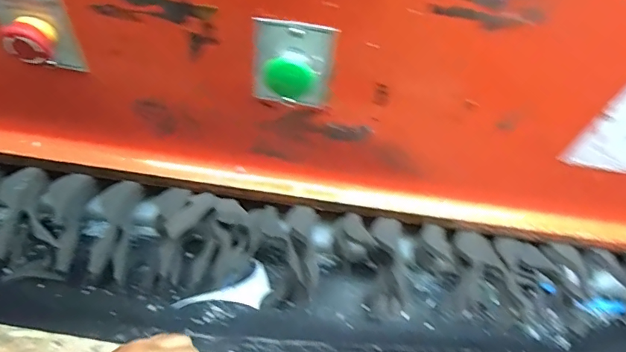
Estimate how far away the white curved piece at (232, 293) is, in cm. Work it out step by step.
Endpoints: (174, 307), (259, 261)
Real span ≈ 11.5 cm
Apparent span = √((259 − 174)² + (307 − 261)²) = 97 px
Focal length ≈ 470 px
Distance from the camera = focal length × real span / apparent span = 470 × 11.5 / 97 = 55.7 cm
